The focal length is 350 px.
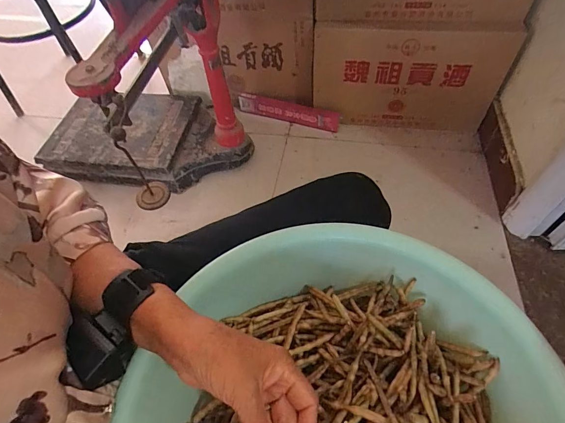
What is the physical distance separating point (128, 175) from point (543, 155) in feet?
3.199

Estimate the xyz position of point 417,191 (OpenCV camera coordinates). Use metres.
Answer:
(0.349, -0.053, 0.902)

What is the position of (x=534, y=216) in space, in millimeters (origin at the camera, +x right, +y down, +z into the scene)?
(554, 11, 765)

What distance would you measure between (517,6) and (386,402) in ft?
2.845

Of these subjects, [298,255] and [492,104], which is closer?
[298,255]

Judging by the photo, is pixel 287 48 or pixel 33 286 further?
pixel 287 48

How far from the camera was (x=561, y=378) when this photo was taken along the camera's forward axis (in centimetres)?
25.0

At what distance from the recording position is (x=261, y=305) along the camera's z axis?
15.15 inches

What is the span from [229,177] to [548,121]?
0.747m

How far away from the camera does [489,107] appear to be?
3.058ft

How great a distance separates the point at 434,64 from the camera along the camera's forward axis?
85.7 cm

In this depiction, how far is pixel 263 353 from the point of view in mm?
273

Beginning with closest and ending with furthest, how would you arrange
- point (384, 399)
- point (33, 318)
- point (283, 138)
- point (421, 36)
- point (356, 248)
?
point (33, 318) < point (384, 399) < point (356, 248) < point (421, 36) < point (283, 138)

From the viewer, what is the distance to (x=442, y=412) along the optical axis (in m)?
0.305

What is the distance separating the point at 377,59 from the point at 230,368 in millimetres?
832

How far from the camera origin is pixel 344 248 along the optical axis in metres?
0.351

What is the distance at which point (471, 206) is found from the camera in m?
0.863

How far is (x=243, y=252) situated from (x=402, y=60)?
73.2 cm

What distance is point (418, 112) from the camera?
977mm

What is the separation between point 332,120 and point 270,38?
0.282 metres

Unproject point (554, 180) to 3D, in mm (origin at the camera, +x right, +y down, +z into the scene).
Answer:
(538, -63, 689)

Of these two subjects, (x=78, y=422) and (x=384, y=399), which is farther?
(x=384, y=399)

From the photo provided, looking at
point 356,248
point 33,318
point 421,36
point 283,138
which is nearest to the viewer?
point 33,318
